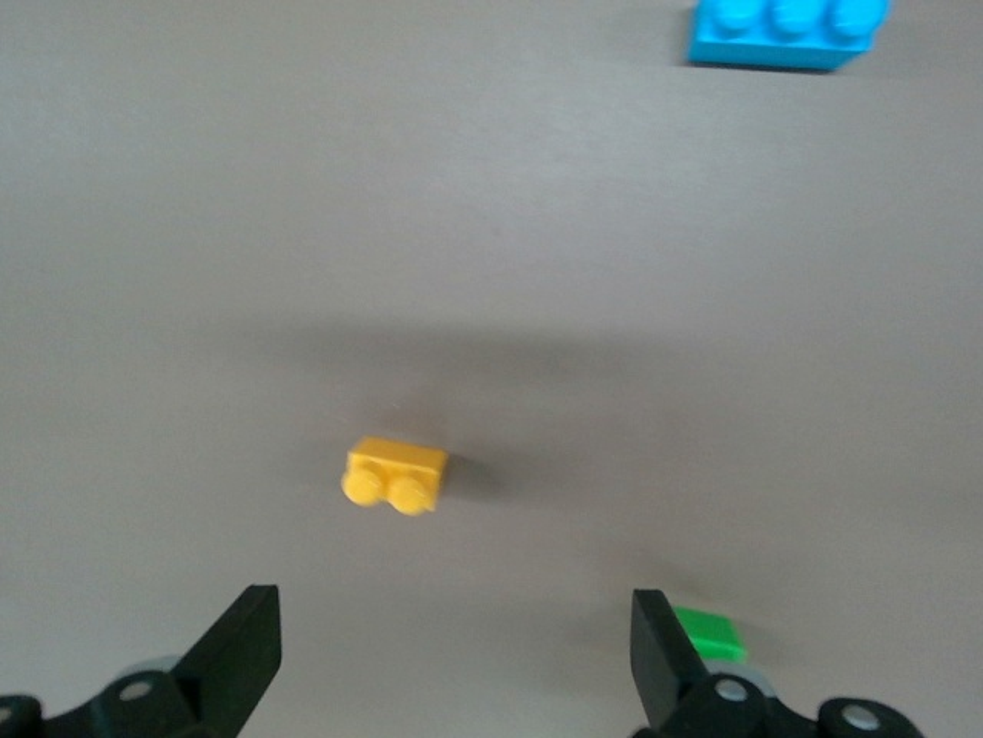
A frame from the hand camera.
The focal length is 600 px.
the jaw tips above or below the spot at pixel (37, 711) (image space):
above
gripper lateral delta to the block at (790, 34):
174 mm to the right
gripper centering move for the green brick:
170 mm to the right, then 154 mm down
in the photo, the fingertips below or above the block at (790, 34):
below
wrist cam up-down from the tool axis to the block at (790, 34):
237 mm up
